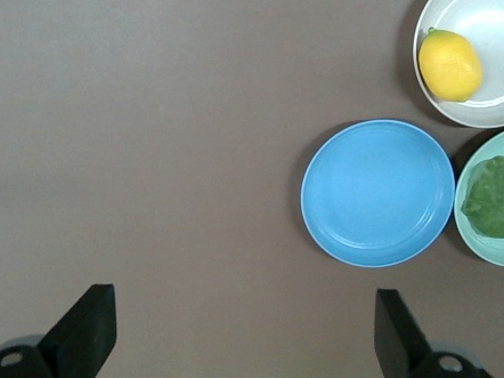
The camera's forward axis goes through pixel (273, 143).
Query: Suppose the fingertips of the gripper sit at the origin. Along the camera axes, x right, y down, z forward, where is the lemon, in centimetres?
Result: (20.6, -14.4, 32.4)
